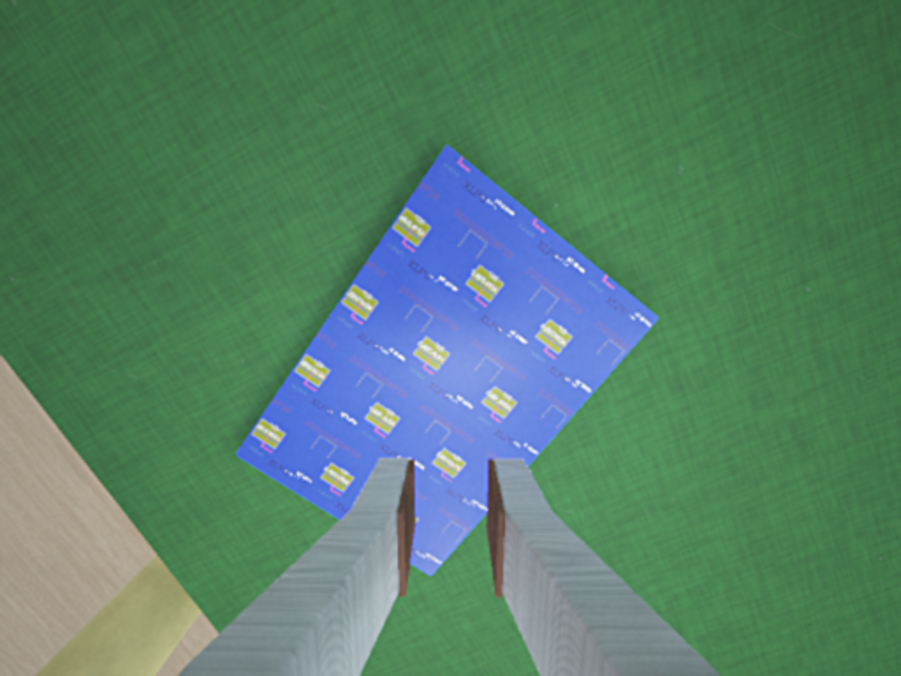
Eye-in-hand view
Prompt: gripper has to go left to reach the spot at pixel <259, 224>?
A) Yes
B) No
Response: A)

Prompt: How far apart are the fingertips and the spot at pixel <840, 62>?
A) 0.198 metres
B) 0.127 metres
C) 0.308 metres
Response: C)

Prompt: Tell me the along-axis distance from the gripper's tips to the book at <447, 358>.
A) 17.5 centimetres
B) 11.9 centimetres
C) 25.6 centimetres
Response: B)

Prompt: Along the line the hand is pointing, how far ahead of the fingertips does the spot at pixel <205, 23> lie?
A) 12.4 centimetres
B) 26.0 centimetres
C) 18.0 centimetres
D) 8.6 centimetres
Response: A)

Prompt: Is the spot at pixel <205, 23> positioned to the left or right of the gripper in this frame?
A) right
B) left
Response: B)

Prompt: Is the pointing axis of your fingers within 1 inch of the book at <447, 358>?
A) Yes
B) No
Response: A)

